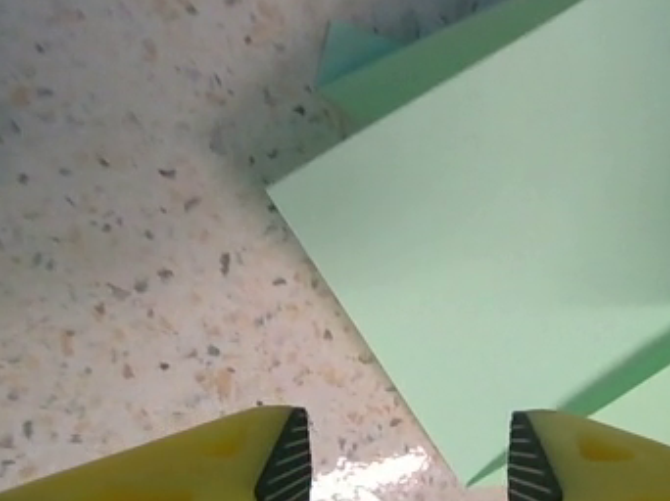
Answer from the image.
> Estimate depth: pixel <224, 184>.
158 millimeters
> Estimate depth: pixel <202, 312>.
159 millimeters
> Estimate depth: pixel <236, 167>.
158 millimeters
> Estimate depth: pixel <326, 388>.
174 millimeters
